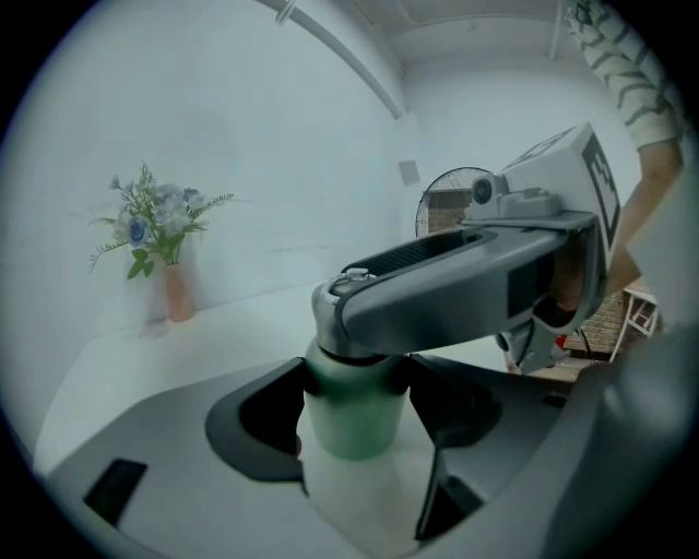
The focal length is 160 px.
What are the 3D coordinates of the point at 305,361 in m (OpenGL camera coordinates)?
(-0.030, -0.055, -0.099)

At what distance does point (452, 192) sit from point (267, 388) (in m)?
1.763

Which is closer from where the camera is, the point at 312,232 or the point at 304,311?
the point at 304,311

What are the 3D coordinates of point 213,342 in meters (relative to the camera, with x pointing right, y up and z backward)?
(-0.246, -0.116, -0.233)

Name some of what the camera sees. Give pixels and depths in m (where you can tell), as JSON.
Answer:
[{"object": "lid", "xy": [341, 292]}, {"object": "bottle", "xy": [351, 420], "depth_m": 0.093}]

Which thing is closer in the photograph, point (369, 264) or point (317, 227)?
point (369, 264)

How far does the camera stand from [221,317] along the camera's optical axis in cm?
32.2

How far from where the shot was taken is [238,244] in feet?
1.345

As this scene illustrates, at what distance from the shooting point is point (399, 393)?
0.097 m

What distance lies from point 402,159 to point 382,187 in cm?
54.4

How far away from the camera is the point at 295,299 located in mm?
464

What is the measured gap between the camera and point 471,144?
3.158 feet

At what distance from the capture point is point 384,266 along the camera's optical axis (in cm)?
12.0

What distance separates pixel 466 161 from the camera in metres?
1.026

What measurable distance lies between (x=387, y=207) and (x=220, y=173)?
39.66 inches

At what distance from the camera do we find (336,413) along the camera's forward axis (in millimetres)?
93

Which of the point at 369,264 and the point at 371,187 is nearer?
the point at 369,264

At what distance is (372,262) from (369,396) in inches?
3.57
